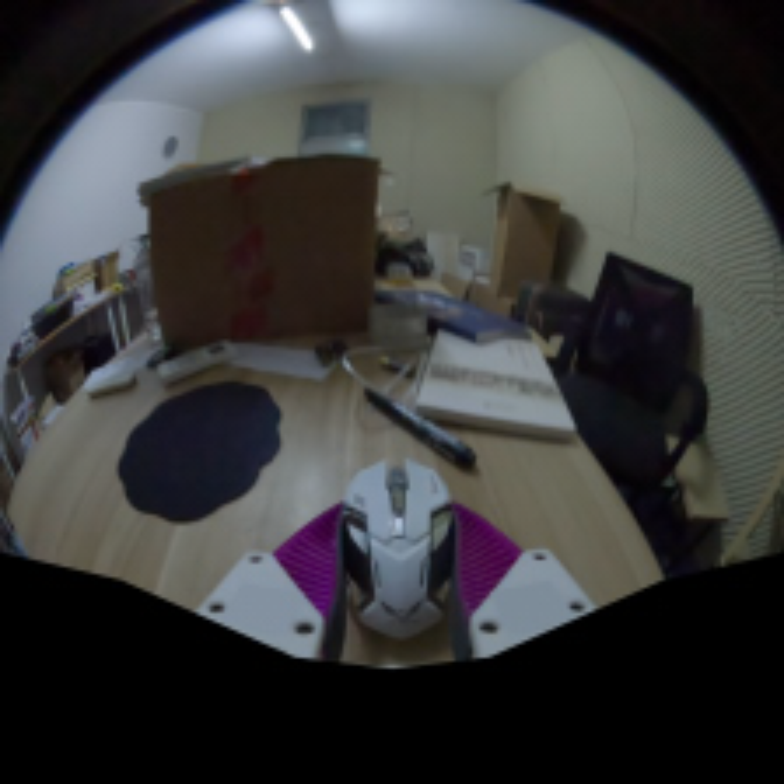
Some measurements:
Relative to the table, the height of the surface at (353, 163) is 29 centimeters.
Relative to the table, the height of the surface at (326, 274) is 10 centimeters.
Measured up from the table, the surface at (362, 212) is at 21 centimeters.
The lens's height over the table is 19 centimeters.
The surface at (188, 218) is 24 centimeters above the table.
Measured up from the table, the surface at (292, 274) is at 11 centimeters.
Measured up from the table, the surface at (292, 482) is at 0 centimeters.
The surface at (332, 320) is 2 centimeters above the table.
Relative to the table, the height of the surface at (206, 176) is 31 centimeters.
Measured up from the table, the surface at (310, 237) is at 17 centimeters.
